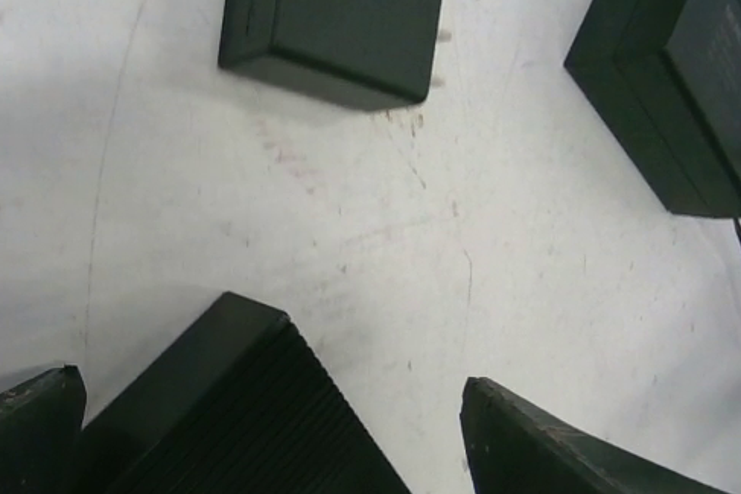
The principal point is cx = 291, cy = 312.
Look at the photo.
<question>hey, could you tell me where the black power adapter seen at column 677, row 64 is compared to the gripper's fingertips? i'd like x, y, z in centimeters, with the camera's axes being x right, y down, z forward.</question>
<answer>(13.1, -9.8, 6.3)</answer>
